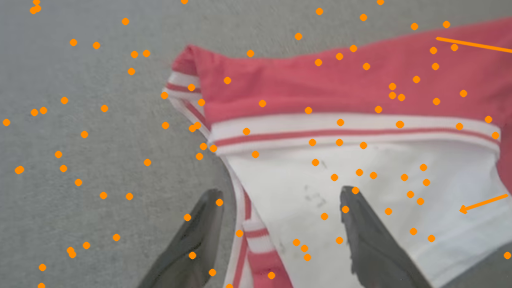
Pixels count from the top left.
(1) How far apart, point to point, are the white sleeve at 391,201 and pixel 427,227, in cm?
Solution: 2.4 centimetres
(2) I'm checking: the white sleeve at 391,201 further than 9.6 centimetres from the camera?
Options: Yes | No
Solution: Yes
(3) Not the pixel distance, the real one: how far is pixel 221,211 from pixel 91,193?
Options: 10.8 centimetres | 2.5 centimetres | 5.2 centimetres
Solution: 10.8 centimetres
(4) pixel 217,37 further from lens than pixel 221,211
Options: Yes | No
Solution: Yes
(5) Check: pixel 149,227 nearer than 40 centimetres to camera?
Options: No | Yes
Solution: Yes
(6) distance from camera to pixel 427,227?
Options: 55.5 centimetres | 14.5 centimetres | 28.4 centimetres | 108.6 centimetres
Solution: 14.5 centimetres
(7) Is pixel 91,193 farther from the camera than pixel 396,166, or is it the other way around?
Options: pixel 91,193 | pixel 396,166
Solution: pixel 91,193
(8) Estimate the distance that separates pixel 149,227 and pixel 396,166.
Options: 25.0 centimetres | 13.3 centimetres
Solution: 13.3 centimetres
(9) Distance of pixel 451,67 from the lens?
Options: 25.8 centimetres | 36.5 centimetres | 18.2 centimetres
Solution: 18.2 centimetres
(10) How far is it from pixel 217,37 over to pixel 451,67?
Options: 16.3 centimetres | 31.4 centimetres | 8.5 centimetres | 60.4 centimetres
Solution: 16.3 centimetres
